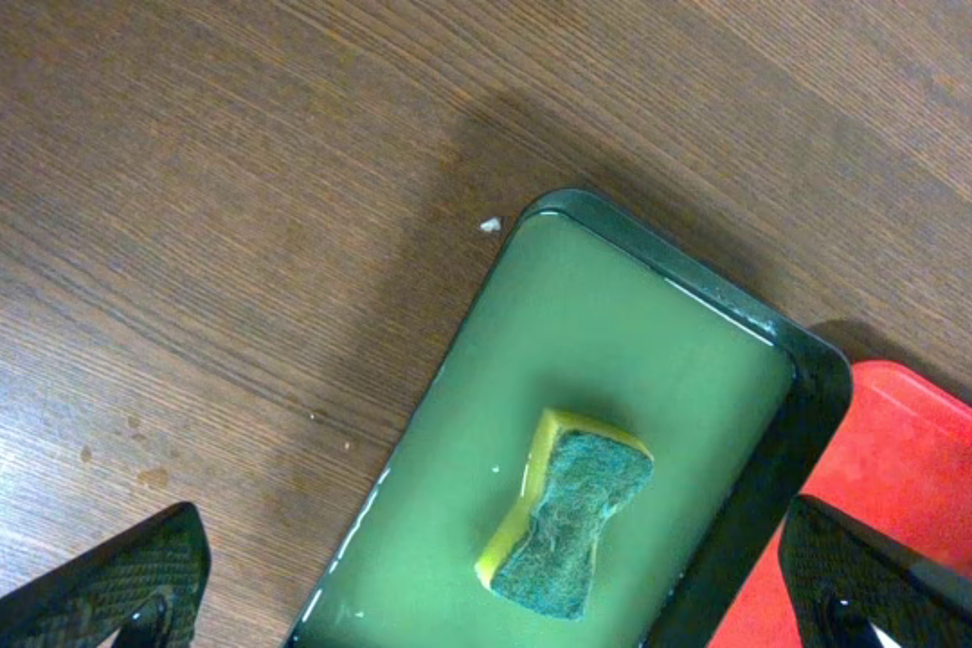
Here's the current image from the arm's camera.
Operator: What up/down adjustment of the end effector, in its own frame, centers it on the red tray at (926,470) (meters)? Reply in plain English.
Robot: In gripper coordinates, the vertical correction needed to align with the red tray at (926,470) is 0.156 m down.
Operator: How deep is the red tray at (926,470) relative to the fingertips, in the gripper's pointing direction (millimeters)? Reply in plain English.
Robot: The remaining forward travel before the fingers are even with the red tray at (926,470) is 200 mm.
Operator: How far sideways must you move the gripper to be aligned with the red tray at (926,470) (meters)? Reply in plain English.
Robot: The arm's lateral step to align the jaws with the red tray at (926,470) is 0.254 m to the right.
